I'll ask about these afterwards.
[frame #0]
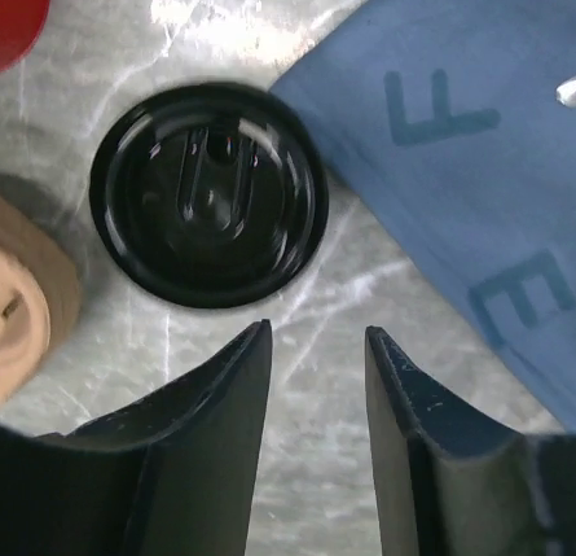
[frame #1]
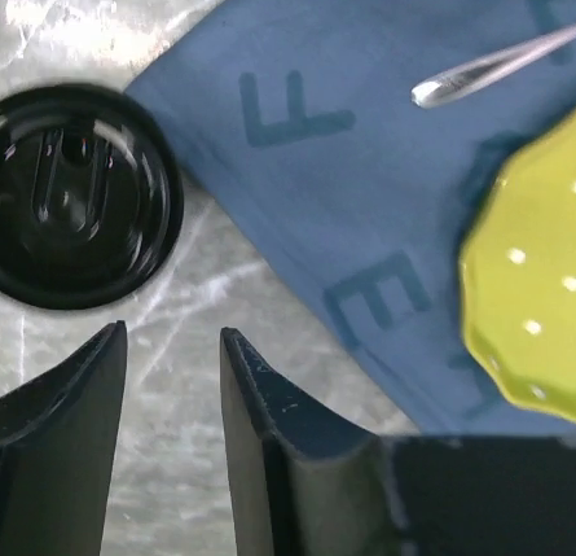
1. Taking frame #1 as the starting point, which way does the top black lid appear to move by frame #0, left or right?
right
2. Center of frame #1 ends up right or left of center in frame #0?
right
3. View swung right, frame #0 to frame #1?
yes
